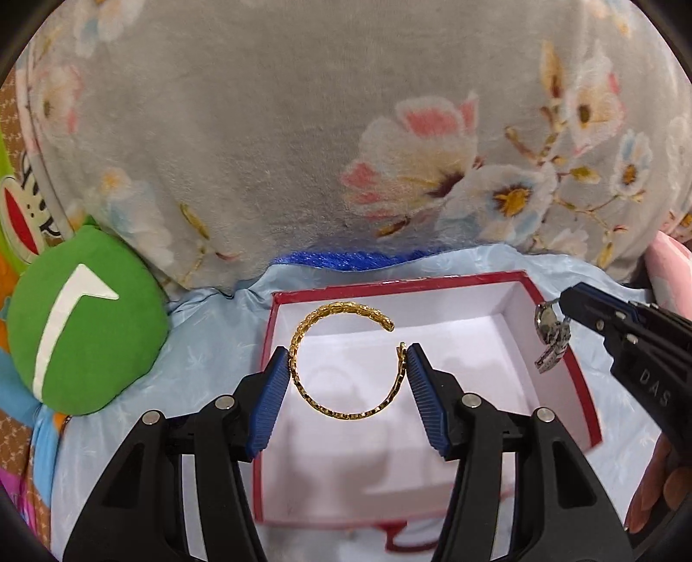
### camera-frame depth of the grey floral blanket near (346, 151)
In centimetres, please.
Somewhere near 28.6 centimetres.

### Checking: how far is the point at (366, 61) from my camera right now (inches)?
I'd say 7.9 inches.

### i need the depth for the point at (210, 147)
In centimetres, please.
It's about 25.9 centimetres away.

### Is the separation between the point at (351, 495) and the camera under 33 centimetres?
Yes.

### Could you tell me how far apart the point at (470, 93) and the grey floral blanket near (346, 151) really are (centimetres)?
Roughly 16.6 centimetres.

